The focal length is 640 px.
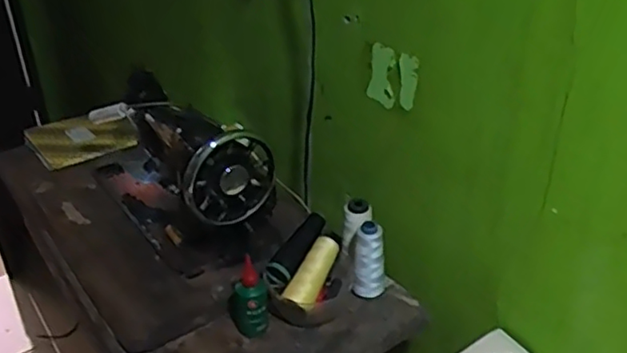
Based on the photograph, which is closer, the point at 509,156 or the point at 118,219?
the point at 509,156

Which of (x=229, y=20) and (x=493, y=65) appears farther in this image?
(x=229, y=20)

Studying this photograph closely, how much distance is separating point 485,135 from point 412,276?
9.68 inches

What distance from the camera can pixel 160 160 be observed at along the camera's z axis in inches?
46.41

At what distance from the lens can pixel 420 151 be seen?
87.1 centimetres

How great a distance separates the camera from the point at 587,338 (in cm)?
73.5

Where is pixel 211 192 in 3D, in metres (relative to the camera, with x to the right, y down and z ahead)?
(-0.139, 0.022, 0.866)

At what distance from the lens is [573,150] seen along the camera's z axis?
0.67 metres

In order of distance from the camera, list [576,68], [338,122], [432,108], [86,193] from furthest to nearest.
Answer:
1. [86,193]
2. [338,122]
3. [432,108]
4. [576,68]

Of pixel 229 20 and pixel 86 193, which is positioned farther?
pixel 229 20

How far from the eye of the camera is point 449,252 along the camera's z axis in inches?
34.00

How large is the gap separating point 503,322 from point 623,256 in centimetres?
21.9

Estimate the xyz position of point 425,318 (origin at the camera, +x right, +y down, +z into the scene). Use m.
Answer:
(0.160, 0.203, 0.912)

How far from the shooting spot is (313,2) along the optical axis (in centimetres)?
93.1

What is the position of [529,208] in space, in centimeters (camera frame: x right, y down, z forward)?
(25.1, 3.7, 74.7)

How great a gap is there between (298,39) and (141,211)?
39.1 centimetres

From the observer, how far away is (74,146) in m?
1.32

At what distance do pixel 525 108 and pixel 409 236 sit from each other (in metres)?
0.27

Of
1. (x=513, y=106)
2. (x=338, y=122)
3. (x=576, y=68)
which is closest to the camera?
(x=576, y=68)

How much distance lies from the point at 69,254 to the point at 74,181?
21.3cm

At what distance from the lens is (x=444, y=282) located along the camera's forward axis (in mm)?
880

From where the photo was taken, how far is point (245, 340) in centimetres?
84.4

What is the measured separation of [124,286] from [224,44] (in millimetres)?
709
